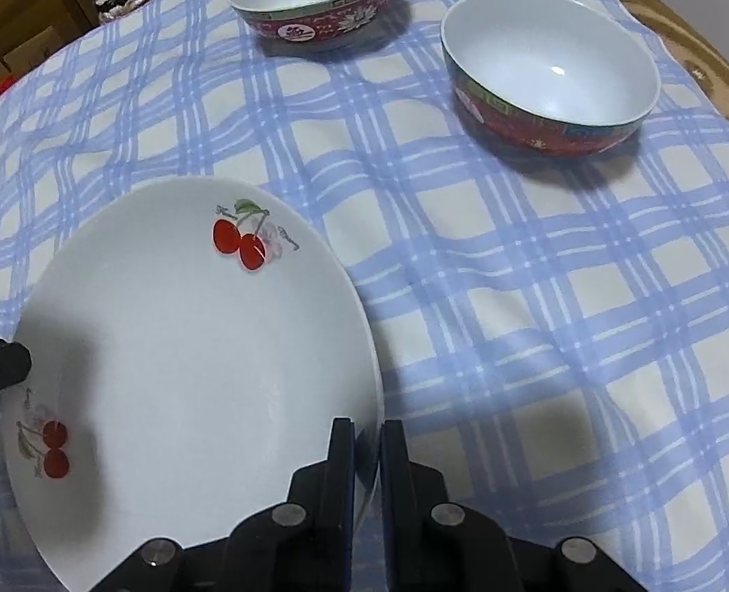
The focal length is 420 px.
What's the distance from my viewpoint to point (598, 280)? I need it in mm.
166 mm
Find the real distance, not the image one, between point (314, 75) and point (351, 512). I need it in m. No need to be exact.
0.23 m
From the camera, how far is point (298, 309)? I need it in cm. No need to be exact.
16 cm
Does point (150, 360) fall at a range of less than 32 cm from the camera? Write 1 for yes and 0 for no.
1
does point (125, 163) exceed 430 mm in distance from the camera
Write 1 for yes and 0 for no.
0
